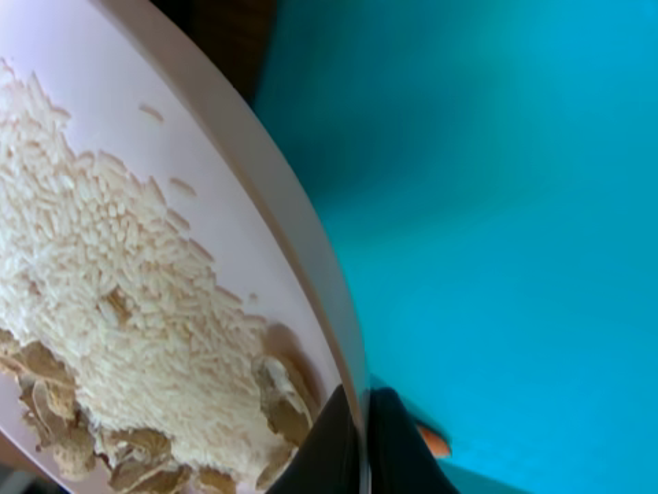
Comparing point x=295, y=468 with point x=387, y=244, the nearer to the camera is point x=295, y=468.
In the comparison between point x=639, y=406 and point x=220, y=379, the closer to the camera is point x=220, y=379.
Point x=233, y=80 lies at roughly 196mm from the camera.
Seen from the camera, of point x=77, y=168 and point x=379, y=442 the further one is point x=77, y=168.
distance from point x=639, y=406 to point x=295, y=468 is roughly 258mm
The distance separating point x=379, y=442 and point x=233, y=80 is roughly 170mm.
